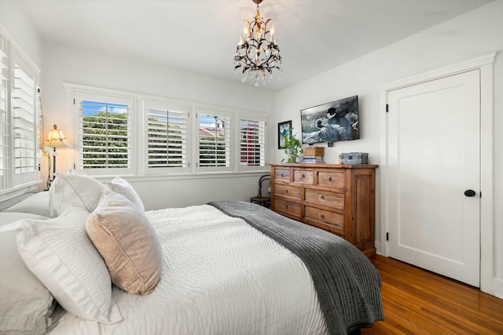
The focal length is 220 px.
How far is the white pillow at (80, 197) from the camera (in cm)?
129.4
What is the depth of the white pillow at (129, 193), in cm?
167.8
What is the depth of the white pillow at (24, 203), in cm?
143.0
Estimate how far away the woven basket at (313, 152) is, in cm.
355.1
